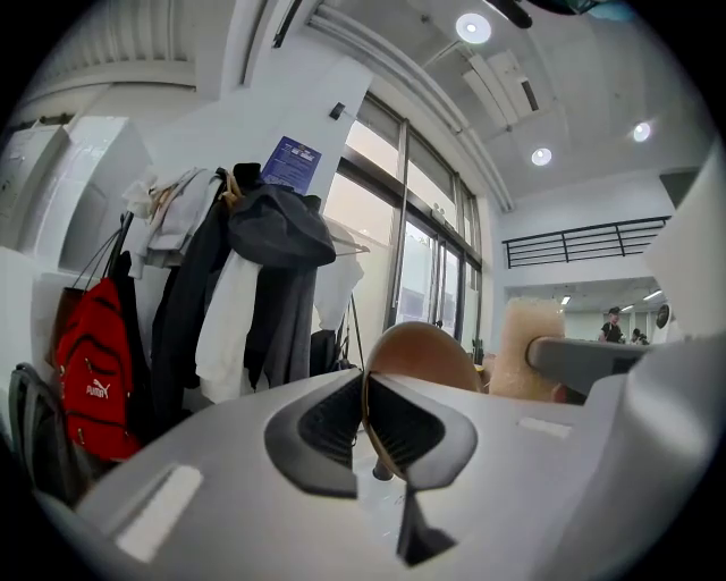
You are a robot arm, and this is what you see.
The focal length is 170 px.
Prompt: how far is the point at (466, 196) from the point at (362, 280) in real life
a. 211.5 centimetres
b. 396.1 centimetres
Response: b. 396.1 centimetres

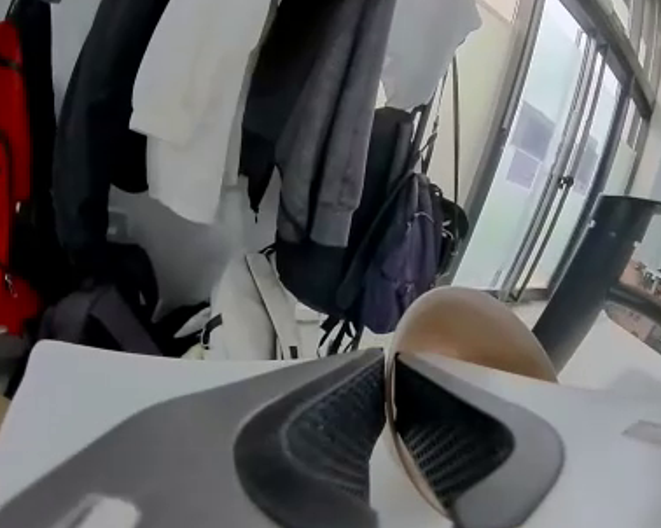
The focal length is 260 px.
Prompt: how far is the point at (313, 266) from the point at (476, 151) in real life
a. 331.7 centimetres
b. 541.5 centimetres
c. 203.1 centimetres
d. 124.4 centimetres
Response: d. 124.4 centimetres

